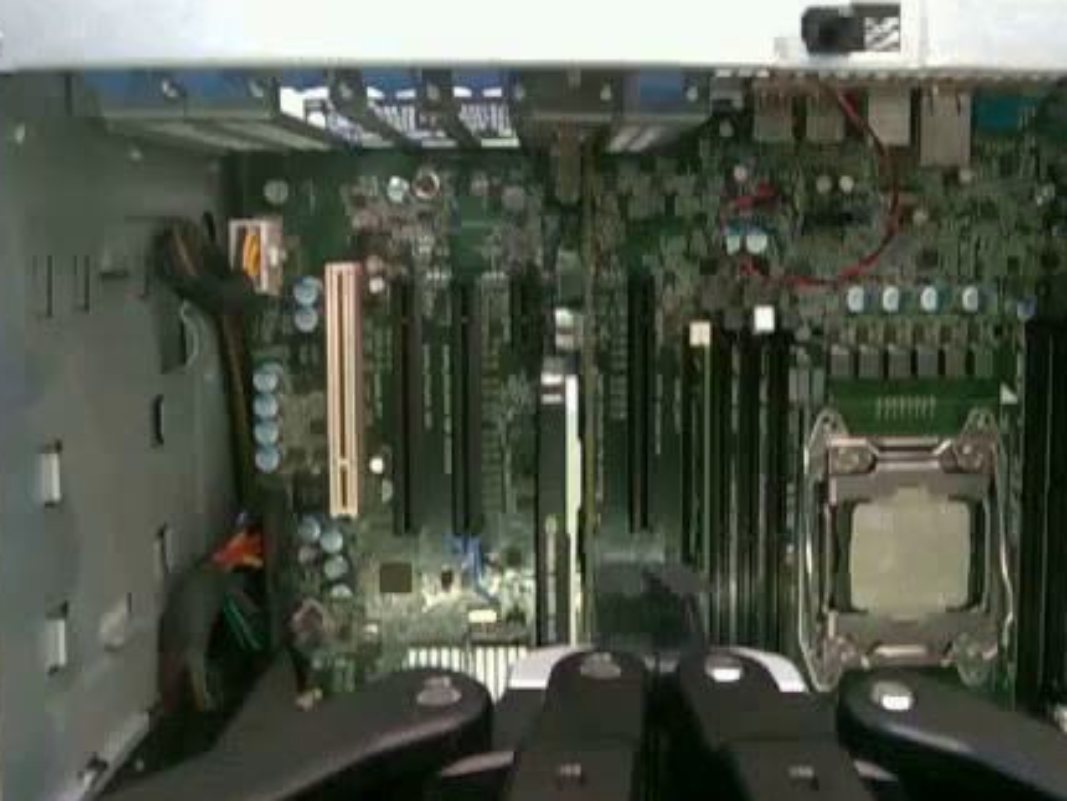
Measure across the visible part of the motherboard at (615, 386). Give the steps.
True size ~ 19.7 cm
Edge pixels: (254, 386), (1026, 386)
Size in the image = 1026 - 254 = 772 px
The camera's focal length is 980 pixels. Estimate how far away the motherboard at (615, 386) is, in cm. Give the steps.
Depth = focal length * true size / size in the image = 980 * 19.7 / 772 = 25.0 cm
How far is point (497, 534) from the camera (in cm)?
25.0
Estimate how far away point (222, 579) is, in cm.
23.3
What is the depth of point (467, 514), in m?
0.249
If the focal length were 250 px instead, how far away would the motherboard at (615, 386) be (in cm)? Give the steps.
Depth = focal length * true size / size in the image = 250 * 19.7 / 772 = 6.4 cm
